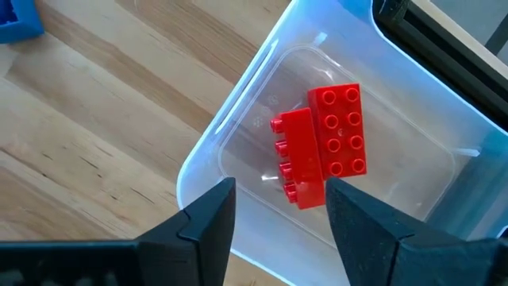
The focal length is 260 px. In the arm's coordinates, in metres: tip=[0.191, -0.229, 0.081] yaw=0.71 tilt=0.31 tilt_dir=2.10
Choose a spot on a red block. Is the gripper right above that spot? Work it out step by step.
Red block: at (334, 100)
Where the gripper would land: (265, 160)
Error right in the image ≈ 0.043 m
Error up in the image ≈ 0.044 m
Image right, in the arm's axes = (cos(yaw), sin(yaw)) = (cos(0.71), sin(0.71)) = (0.758, 0.652)
Image up, in the arm's axes = (-sin(yaw), cos(yaw)) = (-0.652, 0.758)
Move = error right × image right + error up × image up = 0.043 × (0.758, 0.652) + 0.044 × (-0.652, 0.758) = (0.004, 0.061) m
Target = tip + move = (0.191, -0.229) + (0.004, 0.061) = (0.195, -0.168) m
Length of the move = √(0.004² + 0.061²) = 0.061 m
Lined up (within 0.02 m)? 0.061 ≥ 0.02, so no
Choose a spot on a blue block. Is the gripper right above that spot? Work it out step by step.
Blue block: at (21, 27)
Where the gripper would land: (265, 160)
Error right in the image ≈ -0.157 m
Error up in the image ≈ 0.089 m
Image right, in the arm's axes = (cos(yaw), sin(yaw)) = (cos(0.71), sin(0.71)) = (0.758, 0.652)
Image up, in the arm's axes = (-sin(yaw), cos(yaw)) = (-0.652, 0.758)
Move = error right × image right + error up × image up = -0.157 × (0.758, 0.652) + 0.089 × (-0.652, 0.758) = (-0.177, -0.035) m
Target = tip + move = (0.191, -0.229) + (-0.177, -0.035) = (0.014, -0.264) m
Length of the move = √((-0.177)² + (-0.035)²) = 0.180 m
Lined up (within 0.02 m)? 0.180 ≥ 0.02, so no
